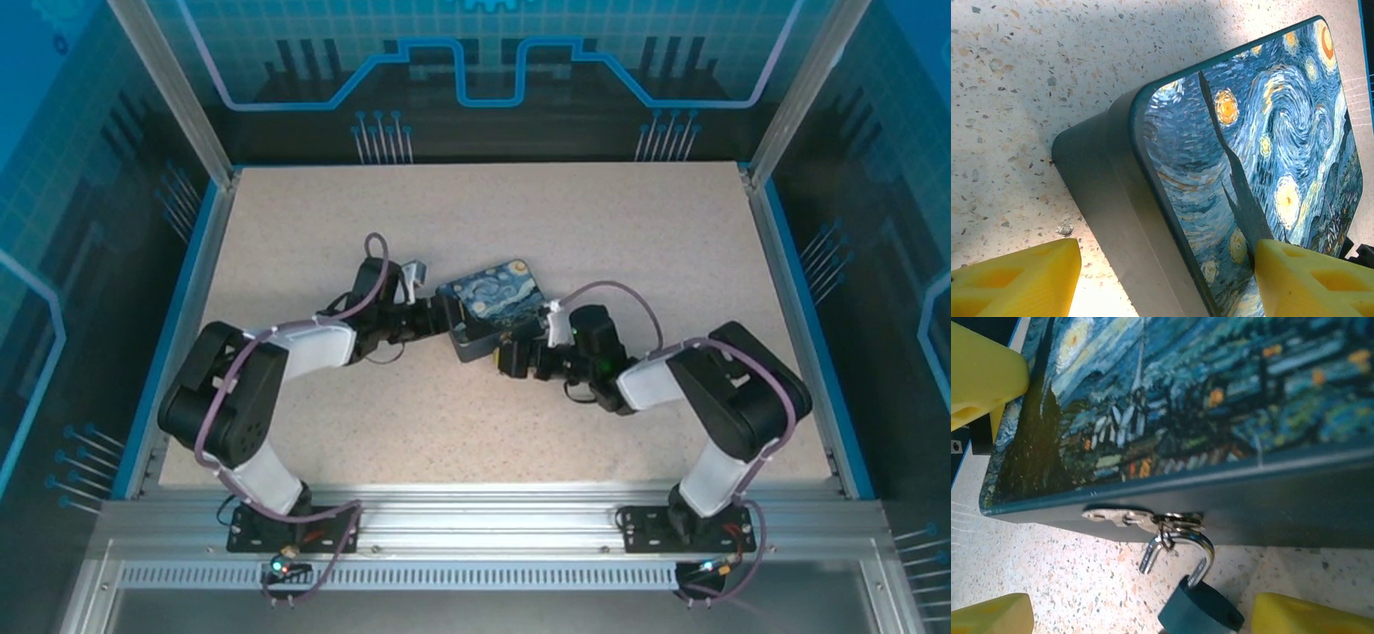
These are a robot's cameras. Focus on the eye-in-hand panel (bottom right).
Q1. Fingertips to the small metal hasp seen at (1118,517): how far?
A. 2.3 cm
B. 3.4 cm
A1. B

